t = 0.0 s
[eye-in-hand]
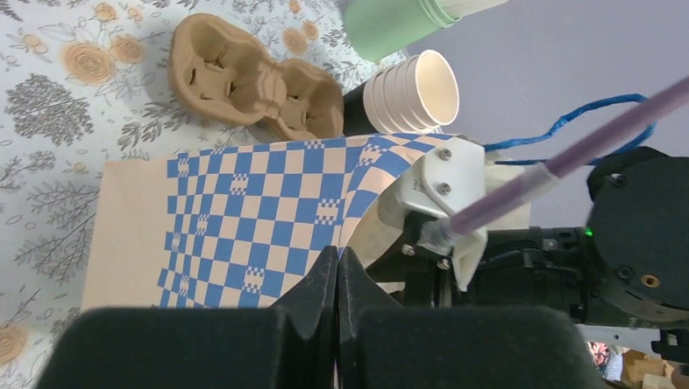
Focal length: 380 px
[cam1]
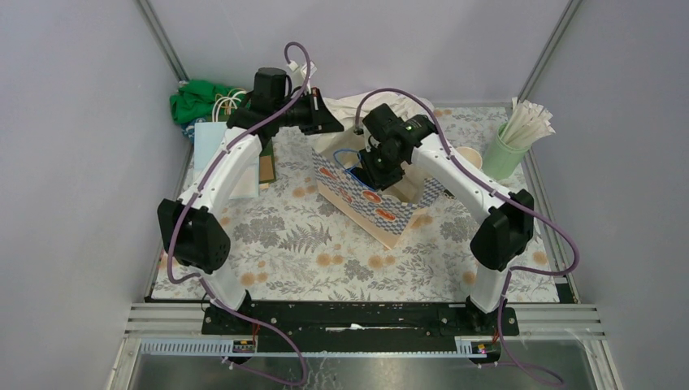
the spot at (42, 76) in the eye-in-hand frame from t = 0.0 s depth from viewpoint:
330 mm
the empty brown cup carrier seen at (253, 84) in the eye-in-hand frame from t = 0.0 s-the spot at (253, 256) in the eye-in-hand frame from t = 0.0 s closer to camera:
The spot at (253, 256) in the eye-in-hand frame from t = 0.0 s
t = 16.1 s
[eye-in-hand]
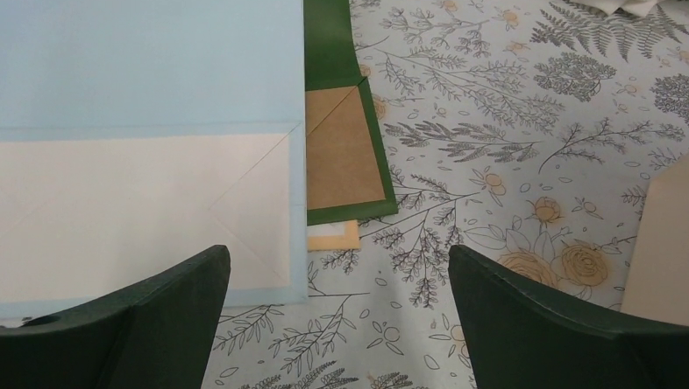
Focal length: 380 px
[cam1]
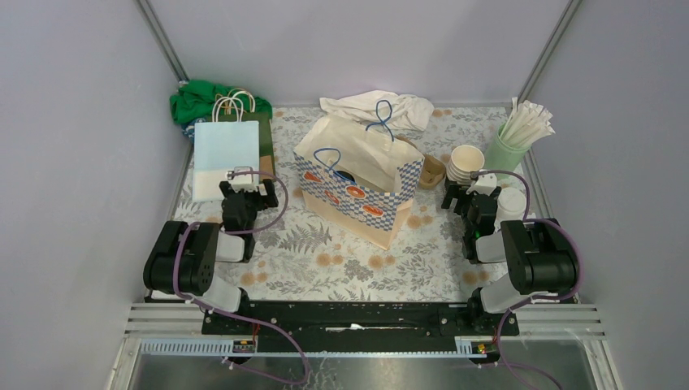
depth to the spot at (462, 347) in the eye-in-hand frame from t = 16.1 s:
196 mm
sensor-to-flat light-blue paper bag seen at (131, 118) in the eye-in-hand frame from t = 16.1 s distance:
233 mm
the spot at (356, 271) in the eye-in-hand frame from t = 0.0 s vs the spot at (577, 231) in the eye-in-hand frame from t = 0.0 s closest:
The spot at (356, 271) in the eye-in-hand frame from t = 0.0 s
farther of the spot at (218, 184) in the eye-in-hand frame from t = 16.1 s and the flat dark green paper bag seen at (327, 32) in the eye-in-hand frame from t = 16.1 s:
The flat dark green paper bag seen at (327, 32) in the eye-in-hand frame from t = 16.1 s
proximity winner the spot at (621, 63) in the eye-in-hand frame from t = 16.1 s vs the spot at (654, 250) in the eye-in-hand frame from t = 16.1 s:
The spot at (654, 250) in the eye-in-hand frame from t = 16.1 s
